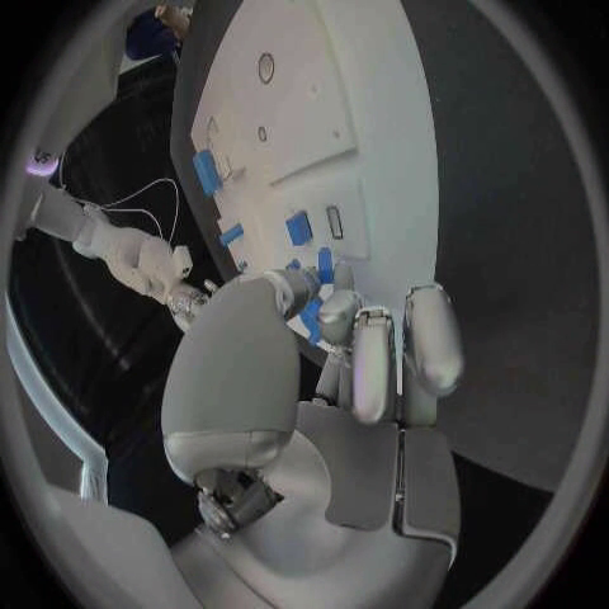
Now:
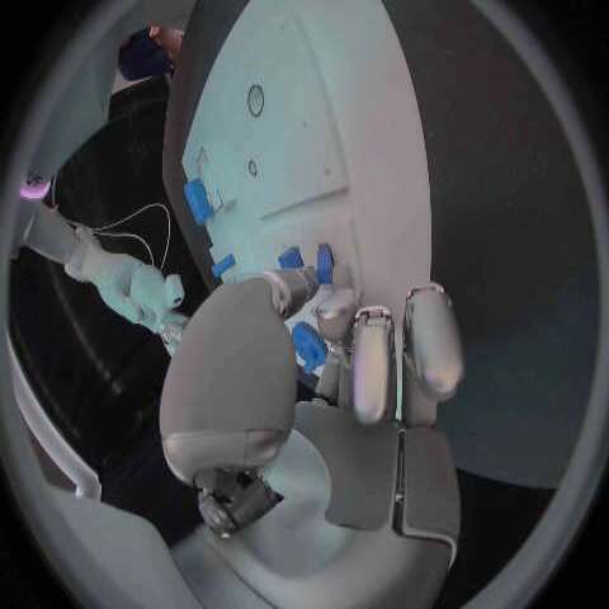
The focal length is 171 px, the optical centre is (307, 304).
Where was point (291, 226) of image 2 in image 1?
[299, 191]
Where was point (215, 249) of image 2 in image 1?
[222, 219]
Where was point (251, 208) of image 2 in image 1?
[260, 175]
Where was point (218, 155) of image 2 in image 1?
[228, 123]
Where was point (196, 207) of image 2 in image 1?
[204, 178]
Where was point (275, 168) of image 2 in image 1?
[285, 132]
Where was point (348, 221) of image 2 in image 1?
[356, 184]
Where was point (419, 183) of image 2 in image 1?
[427, 147]
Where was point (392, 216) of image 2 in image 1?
[400, 180]
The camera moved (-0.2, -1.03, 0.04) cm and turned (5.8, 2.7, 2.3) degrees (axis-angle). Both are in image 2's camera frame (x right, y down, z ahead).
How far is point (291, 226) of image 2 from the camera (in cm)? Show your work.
Same point in image 1: (299, 191)
Lens distortion: too large to triangulate
Depth ≈ 15.0 cm
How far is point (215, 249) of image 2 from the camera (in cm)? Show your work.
Same point in image 1: (222, 219)
Lens distortion: too large to triangulate
Depth ≈ 31.2 cm
